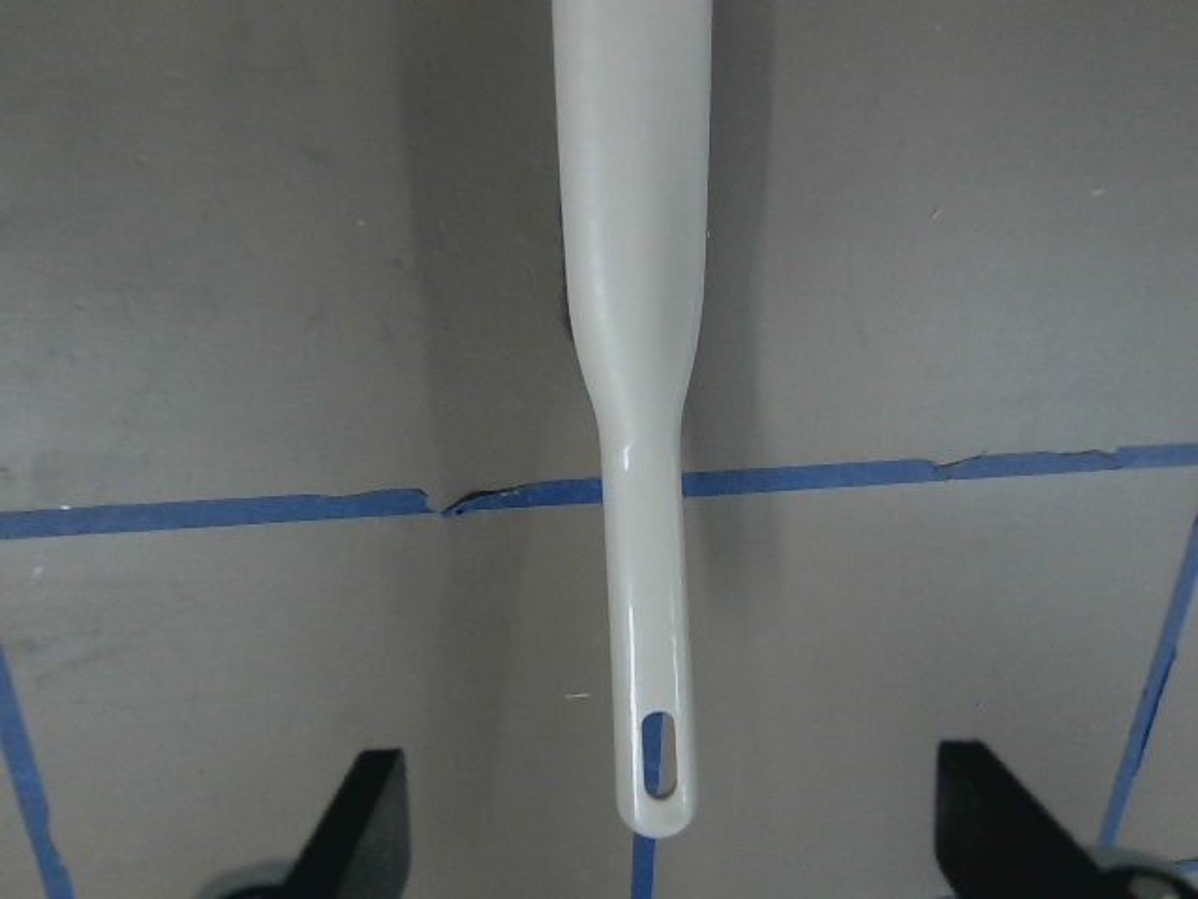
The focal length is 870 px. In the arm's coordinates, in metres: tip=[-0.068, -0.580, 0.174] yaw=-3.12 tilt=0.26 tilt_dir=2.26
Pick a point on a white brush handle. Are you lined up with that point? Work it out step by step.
White brush handle: pixel (633, 57)
Spot straight below the gripper: (564, 484)
Error right in the picture ≈ 0.014 m
Error up in the picture ≈ 0.135 m
Picture right, in the arm's axes = (cos(yaw), sin(yaw)) = (cos(-3.12), sin(-3.12)) = (-1.000, -0.022)
Picture up, in the arm's axes = (-sin(yaw), cos(yaw)) = (0.022, -1.000)
Move = error right * picture right + error up * picture up = 0.014 * (-1.000, -0.022) + 0.135 * (0.022, -1.000) = (-0.011, -0.135) m
Target = tip + move = (-0.068, -0.580) + (-0.011, -0.135) = (-0.079, -0.715) m
Length of the move = sqrt((-0.011)^2 + (-0.135)^2) = 0.135 m
Lined up (within 0.02 m)? 0.135 >= 0.02, so no
